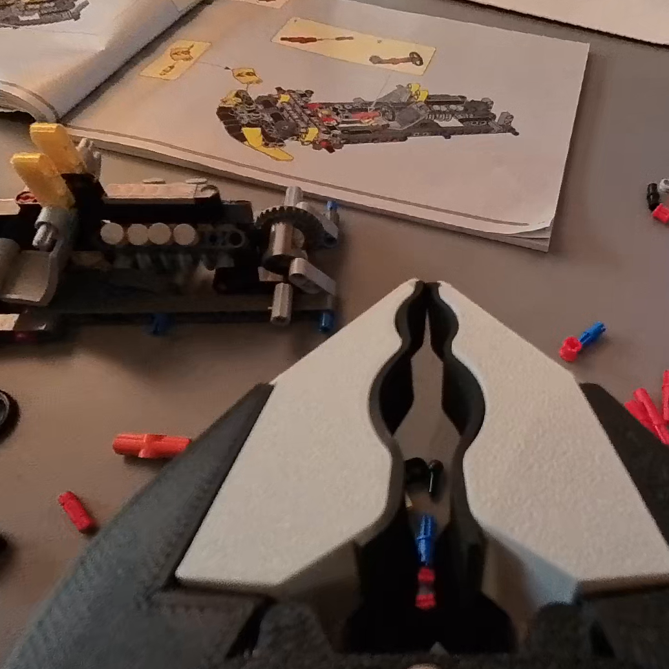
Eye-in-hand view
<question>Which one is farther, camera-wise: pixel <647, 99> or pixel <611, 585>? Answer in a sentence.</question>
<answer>Of pixel <647, 99> and pixel <611, 585>, the one sitting further away is pixel <647, 99>.</answer>
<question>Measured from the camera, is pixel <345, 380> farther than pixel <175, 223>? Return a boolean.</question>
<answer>False</answer>
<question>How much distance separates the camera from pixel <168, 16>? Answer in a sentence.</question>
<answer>Pixel <168, 16> sits 35.0cm from the camera.</answer>
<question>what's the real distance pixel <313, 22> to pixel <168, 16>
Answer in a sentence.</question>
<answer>The actual distance between pixel <313, 22> and pixel <168, 16> is close to 8.8cm.</answer>
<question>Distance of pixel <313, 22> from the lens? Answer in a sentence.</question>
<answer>Measured from the camera, pixel <313, 22> is 35.6cm away.</answer>
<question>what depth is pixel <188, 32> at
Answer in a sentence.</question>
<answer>Judging by eye, pixel <188, 32> is 35.2cm from the camera.</answer>
